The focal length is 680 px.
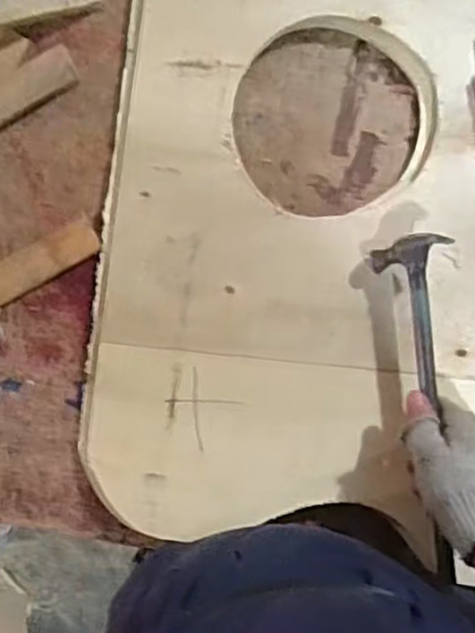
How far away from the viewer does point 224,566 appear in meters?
0.50

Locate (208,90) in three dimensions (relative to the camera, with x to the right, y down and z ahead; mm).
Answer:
(-29, -202, 669)

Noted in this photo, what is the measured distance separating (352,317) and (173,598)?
29.8cm

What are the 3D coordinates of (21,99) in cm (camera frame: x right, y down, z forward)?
(-21.4, -20.6, 70.0)

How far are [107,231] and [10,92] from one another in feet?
0.56

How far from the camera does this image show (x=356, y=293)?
0.64 meters

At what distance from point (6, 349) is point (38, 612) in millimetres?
887

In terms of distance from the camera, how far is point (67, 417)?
25.87 inches

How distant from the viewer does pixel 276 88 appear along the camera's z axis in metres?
0.69

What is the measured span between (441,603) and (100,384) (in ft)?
1.16

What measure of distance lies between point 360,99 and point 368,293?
18.8 centimetres

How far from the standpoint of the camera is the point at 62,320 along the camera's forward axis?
673 millimetres

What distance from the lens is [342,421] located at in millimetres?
621

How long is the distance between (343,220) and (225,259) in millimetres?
113

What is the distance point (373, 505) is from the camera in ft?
1.96

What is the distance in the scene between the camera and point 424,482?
0.54 meters

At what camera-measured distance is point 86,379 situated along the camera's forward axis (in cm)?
66.0

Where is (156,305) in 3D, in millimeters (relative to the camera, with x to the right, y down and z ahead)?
(-78, -5, 645)
